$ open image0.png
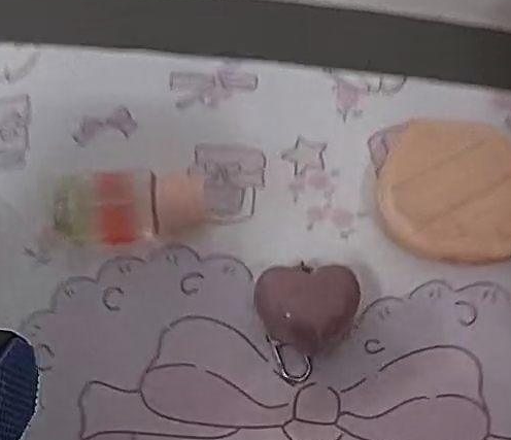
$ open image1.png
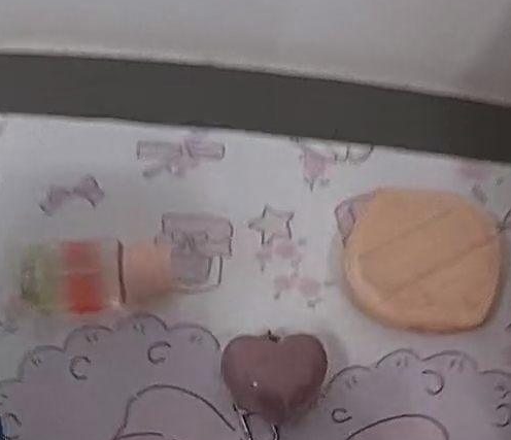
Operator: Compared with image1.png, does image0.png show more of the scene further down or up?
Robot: Down
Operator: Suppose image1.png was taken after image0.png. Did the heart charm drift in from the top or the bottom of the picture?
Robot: The top
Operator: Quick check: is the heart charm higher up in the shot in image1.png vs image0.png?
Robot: No
